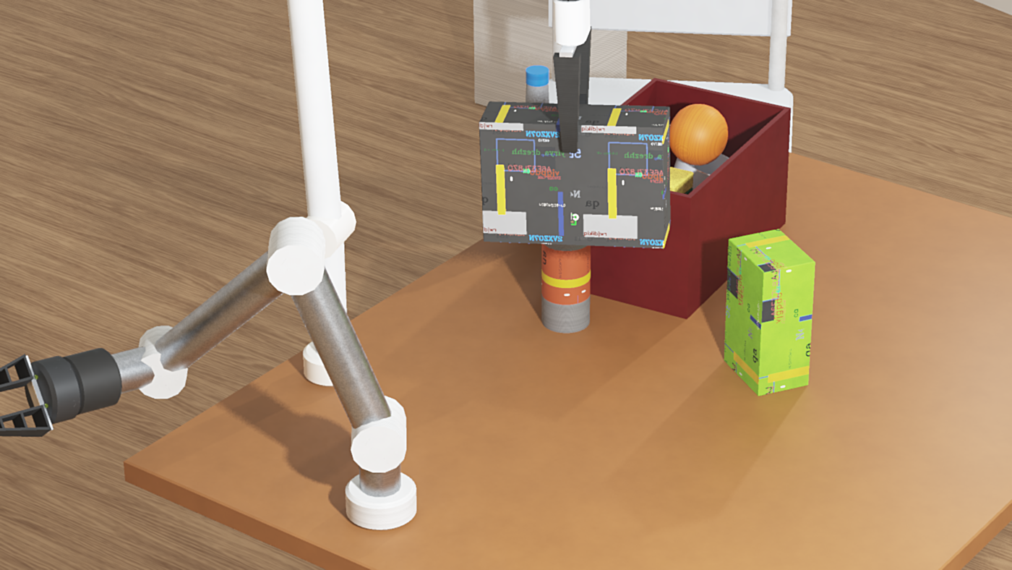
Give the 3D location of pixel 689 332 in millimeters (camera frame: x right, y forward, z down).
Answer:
(228, 3294, 59)

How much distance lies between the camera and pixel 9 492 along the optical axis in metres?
4.360

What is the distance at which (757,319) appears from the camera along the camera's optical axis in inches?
122.79

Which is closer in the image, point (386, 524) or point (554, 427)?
point (386, 524)

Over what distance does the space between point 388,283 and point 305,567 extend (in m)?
0.936

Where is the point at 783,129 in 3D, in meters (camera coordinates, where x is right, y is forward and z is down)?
(0.363, 3.466, -0.204)

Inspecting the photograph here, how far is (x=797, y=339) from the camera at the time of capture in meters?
3.142

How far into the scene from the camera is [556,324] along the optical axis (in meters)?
3.292

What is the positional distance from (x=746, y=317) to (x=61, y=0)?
3418mm

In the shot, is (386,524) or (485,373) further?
(485,373)

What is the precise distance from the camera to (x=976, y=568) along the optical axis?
4.152 m

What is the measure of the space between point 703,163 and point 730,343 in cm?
32.3

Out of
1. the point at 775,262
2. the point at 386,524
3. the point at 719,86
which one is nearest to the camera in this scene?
the point at 386,524

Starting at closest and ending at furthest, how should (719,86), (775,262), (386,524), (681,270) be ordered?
(386,524), (775,262), (681,270), (719,86)

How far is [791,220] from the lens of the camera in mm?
3558

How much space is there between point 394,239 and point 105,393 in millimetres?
2227

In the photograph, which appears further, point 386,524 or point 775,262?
point 775,262

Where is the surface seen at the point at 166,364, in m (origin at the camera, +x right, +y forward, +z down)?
(-0.381, 2.975, 0.090)

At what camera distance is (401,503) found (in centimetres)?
290.2

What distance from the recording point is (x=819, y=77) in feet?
19.036

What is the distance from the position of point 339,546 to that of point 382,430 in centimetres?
14.0

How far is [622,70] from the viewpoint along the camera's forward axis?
5.678 meters

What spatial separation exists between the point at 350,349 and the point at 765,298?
0.544m
